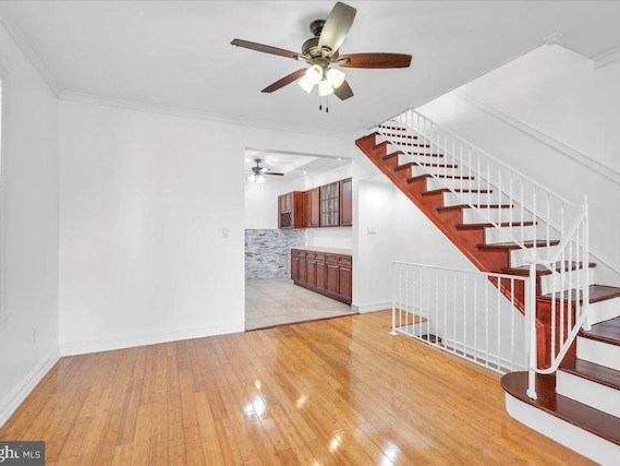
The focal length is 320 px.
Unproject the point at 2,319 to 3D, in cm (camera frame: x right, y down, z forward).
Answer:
(-208, 58, 221)

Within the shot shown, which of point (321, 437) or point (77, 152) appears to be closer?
point (321, 437)

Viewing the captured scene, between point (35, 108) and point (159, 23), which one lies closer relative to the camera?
point (159, 23)

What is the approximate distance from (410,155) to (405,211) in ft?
3.67

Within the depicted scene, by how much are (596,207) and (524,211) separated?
683 millimetres

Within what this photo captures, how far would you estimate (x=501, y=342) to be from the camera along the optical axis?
3966 mm

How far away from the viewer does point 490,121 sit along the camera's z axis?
13.1 feet

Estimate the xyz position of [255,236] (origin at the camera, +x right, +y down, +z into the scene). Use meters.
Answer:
(-1.52, 0.09, 8.99)

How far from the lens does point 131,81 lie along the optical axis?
3.20 meters

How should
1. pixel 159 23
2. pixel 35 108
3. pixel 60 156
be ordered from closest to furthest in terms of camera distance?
pixel 159 23
pixel 35 108
pixel 60 156

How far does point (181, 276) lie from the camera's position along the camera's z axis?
3921mm

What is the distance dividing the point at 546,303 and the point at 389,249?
3044mm

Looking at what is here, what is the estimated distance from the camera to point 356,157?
5082 millimetres

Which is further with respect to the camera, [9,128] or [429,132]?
[429,132]

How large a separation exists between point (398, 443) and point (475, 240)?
2.14 meters

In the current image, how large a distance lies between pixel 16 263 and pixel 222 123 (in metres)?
2.61

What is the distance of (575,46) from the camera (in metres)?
2.69

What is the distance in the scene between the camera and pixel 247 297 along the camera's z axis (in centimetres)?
638

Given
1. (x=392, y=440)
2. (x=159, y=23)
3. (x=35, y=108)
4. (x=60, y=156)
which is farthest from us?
(x=60, y=156)

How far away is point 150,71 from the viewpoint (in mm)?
3010

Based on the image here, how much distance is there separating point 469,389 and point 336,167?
5085 mm

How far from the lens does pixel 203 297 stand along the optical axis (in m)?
4.03

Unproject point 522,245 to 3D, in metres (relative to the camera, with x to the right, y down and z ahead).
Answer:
(1.89, 0.11, 2.76)
